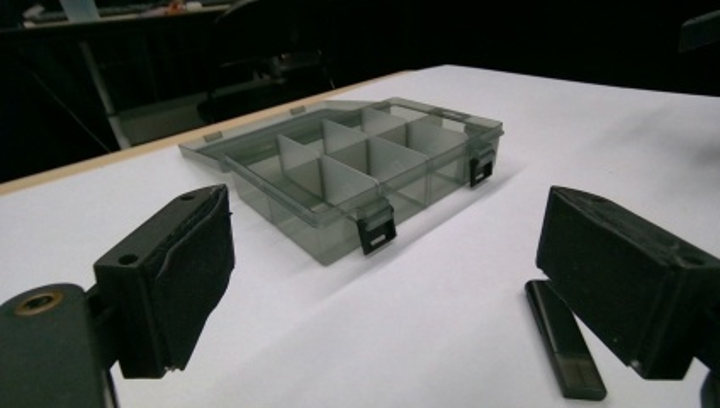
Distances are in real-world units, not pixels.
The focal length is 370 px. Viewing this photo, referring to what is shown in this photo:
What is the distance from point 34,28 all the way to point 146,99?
44.7 cm

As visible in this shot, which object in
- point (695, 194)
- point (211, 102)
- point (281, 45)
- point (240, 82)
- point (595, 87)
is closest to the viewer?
point (695, 194)

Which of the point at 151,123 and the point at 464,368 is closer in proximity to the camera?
the point at 464,368

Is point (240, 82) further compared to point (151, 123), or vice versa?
point (240, 82)

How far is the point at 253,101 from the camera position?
52.25 inches

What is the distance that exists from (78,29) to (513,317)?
4.302 ft

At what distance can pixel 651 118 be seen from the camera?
0.42m

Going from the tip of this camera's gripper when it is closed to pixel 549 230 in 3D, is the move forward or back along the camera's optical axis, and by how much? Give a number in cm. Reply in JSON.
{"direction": "back", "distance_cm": 2.0}

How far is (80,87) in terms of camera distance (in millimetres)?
1301

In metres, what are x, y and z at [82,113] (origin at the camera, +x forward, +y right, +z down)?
(1.336, -1.012, -0.331)

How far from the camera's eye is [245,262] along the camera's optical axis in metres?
0.24

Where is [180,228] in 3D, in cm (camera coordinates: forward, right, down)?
(7.5, -3.6, 0.5)

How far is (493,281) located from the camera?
0.21m

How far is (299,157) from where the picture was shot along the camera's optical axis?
0.30 metres

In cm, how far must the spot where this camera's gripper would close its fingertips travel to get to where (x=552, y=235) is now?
4.3

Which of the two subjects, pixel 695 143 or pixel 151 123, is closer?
pixel 695 143

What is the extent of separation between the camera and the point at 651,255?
0.07 meters

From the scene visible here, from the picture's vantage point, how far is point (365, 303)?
0.20 m

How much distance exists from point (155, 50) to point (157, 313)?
5.257 feet

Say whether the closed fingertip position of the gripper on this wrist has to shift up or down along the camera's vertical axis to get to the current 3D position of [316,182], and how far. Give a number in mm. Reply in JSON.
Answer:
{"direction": "up", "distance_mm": 23}

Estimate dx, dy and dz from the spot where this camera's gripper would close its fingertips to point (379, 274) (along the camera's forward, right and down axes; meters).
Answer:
(0.108, 0.002, 0.036)

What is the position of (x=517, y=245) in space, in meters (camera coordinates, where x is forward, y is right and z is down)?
(0.236, 0.102, 0.027)

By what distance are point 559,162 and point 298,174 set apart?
0.23m

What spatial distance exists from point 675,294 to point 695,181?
319 mm

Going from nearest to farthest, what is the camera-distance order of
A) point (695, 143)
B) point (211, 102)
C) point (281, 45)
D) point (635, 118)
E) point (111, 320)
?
point (111, 320), point (695, 143), point (635, 118), point (211, 102), point (281, 45)

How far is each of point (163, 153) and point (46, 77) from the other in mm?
1244

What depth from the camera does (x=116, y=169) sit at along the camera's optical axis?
1.236 feet
